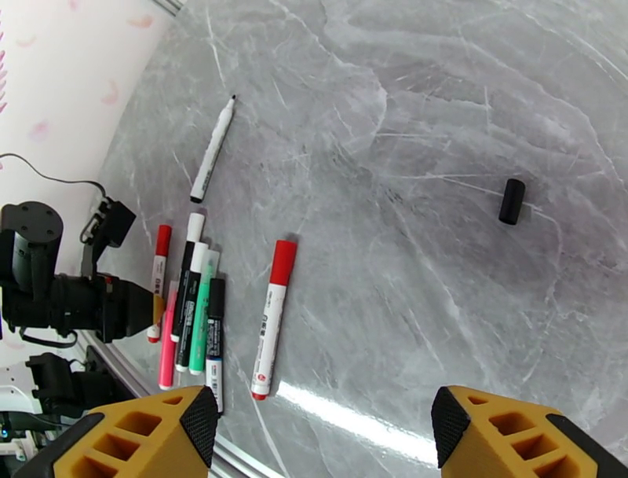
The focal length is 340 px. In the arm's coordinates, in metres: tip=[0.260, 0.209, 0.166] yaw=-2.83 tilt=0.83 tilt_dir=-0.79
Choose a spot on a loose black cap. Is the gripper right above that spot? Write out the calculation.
Loose black cap: pixel (512, 201)
Spot straight below the gripper: (422, 353)
Gap right in the image ≈ 0.076 m
Gap up in the image ≈ 0.103 m
Image right, in the arm's axes = (cos(yaw), sin(yaw)) = (cos(-2.83), sin(-2.83)) = (-0.952, -0.307)
Image up, in the arm's axes = (-sin(yaw), cos(yaw)) = (0.307, -0.952)
Move = gap right · image right + gap up · image up = 0.076 · (-0.952, -0.307) + 0.103 · (0.307, -0.952) = (-0.041, -0.121) m
Goal = tip + move = (0.260, 0.209) + (-0.041, -0.121) = (0.219, 0.088) m
Distance to move = √((-0.041)² + (-0.121)²) = 0.128 m
Lined up (within 0.02 m)? 0.128 ≥ 0.02, so no
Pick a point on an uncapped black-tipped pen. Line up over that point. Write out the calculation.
Uncapped black-tipped pen: pixel (213, 149)
Spot straight below the gripper: (422, 353)
Gap right in the image ≈ -0.212 m
Gap up in the image ≈ 0.213 m
Image right, in the arm's axes = (cos(yaw), sin(yaw)) = (cos(-2.83), sin(-2.83)) = (-0.952, -0.307)
Image up, in the arm's axes = (-sin(yaw), cos(yaw)) = (0.307, -0.952)
Move = gap right · image right + gap up · image up = -0.212 · (-0.952, -0.307) + 0.213 · (0.307, -0.952) = (0.267, -0.138) m
Goal = tip + move = (0.260, 0.209) + (0.267, -0.138) = (0.527, 0.071) m
Distance to move = √(0.267² + (-0.138)²) = 0.301 m
Lined up already (within 0.02 m)? 0.301 ≥ 0.02, so no
